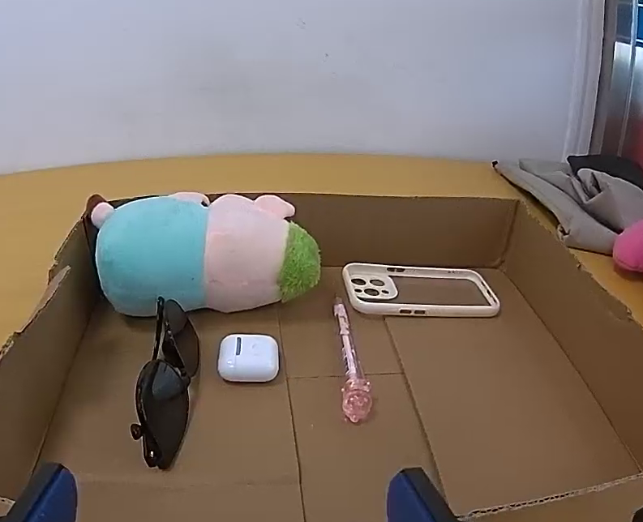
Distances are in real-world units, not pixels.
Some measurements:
The estimated distance from pixel (383, 296) to pixel (25, 91) is 76 centimeters.
The estimated distance from pixel (41, 180) to pixel (590, 502) is 90 centimeters.
The estimated distance from pixel (525, 413) to pixel (382, 27) is 74 centimeters.
